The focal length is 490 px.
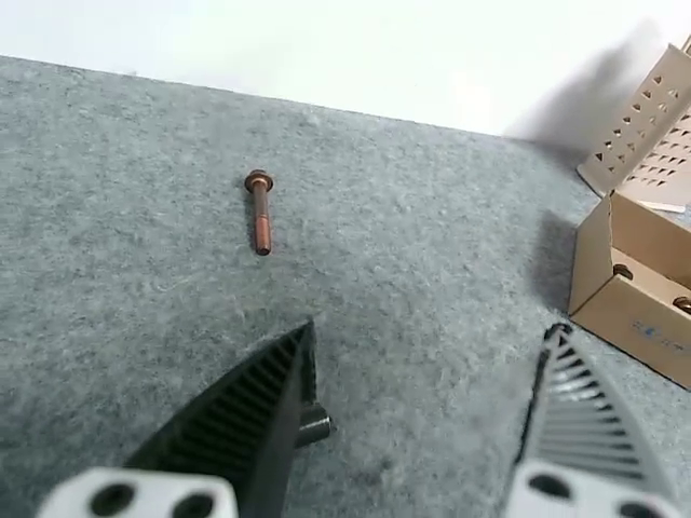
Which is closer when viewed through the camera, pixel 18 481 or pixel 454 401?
pixel 18 481

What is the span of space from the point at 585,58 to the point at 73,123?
1.685ft

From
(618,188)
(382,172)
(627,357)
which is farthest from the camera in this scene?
(618,188)

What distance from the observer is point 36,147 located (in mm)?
322

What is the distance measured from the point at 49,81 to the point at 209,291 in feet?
0.777

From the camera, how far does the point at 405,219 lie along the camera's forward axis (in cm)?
40.0

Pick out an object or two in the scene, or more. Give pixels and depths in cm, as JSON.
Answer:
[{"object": "bolt", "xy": [259, 210], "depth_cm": 33.5}, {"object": "box", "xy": [636, 290], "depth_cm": 34.1}, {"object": "short black sleeve", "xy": [314, 424], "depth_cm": 23.4}]

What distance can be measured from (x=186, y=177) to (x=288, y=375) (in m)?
0.274

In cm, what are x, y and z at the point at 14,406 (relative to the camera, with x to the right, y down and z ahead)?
(-13.9, 6.2, 20.6)

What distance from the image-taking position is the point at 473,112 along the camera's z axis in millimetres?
555

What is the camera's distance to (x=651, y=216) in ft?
1.496

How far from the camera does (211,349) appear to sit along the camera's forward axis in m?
0.256

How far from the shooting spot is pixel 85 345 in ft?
0.772

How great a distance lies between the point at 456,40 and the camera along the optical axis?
483mm

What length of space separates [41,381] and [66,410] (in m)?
0.019

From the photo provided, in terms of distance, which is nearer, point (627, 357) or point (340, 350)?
point (340, 350)

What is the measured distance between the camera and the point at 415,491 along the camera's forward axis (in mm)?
237

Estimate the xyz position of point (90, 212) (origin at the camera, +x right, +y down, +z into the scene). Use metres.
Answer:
(-0.154, -0.028, 0.297)
